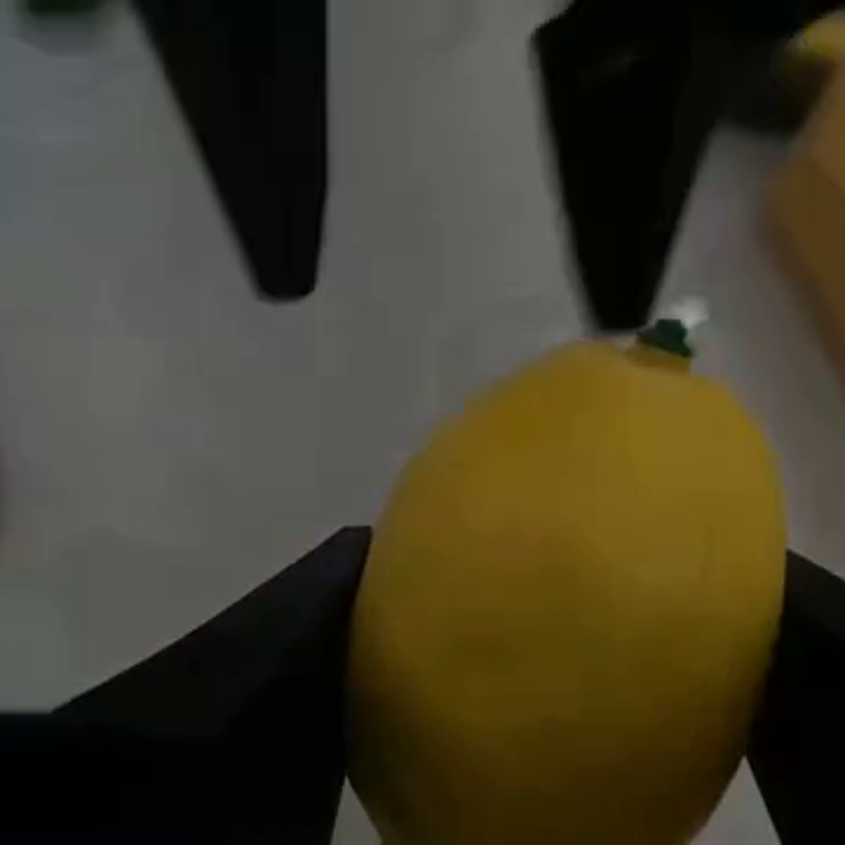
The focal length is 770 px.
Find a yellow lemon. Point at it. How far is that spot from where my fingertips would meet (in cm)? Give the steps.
Where the fingertips would meet: pixel (545, 557), depth ≈ 10.9 cm
Yellow lemon: pixel (564, 616), depth ≈ 7.2 cm
Forward = object depth - fingertip depth = 7.2 - 10.9 = -3.7 cm
Right of the fingertips ≈ -0.2 cm
Down from the fingertips ≈ -0.1 cm
Total distance = √(forward² + right² + down²) = √((-3.7)² + (-0.2)² + (-0.1)²) = 3.7 cm
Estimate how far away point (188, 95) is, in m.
0.097
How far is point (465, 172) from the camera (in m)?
0.318
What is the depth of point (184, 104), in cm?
9.8
